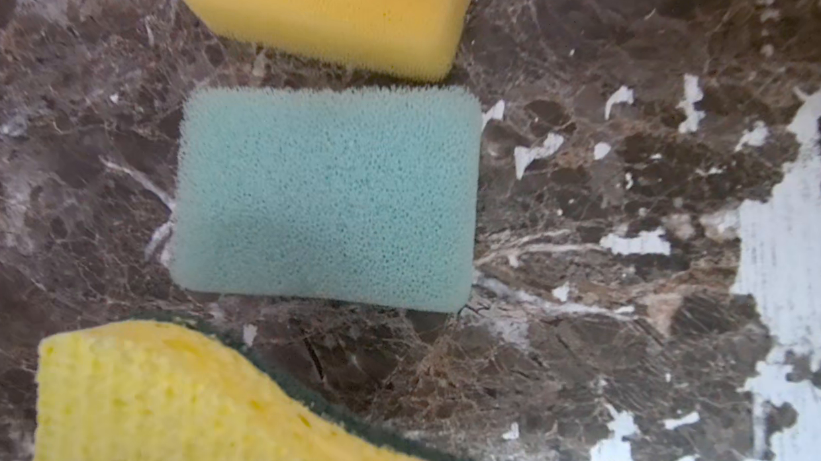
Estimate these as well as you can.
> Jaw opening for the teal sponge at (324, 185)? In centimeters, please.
That'd be about 6.8 cm.
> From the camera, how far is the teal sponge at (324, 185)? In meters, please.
The depth is 0.157 m.
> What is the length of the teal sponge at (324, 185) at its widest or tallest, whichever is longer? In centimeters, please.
Around 10.9 cm long.
